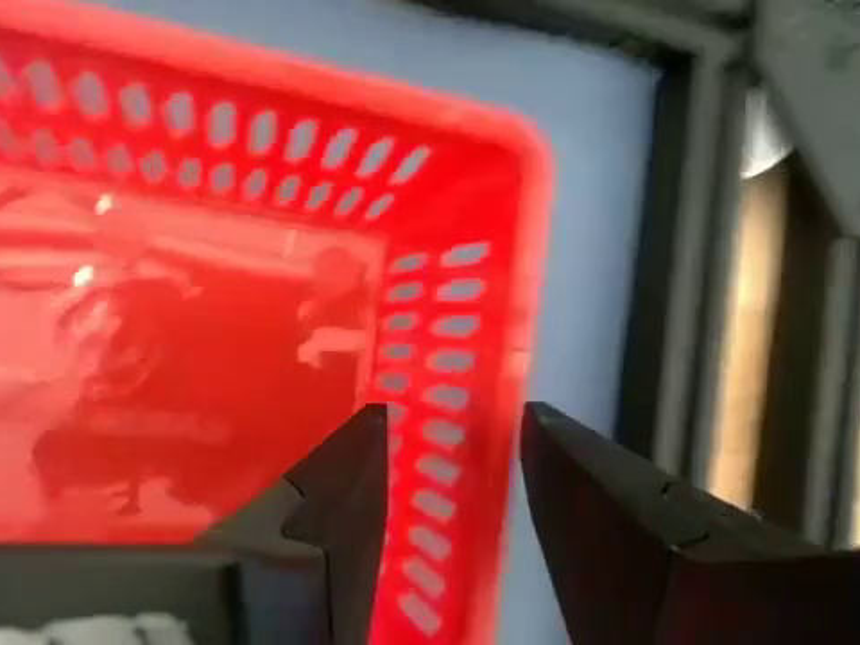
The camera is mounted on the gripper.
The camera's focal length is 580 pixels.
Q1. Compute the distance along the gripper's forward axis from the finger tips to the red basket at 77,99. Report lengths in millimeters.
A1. 13

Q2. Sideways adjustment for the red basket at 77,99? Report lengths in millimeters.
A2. left by 67

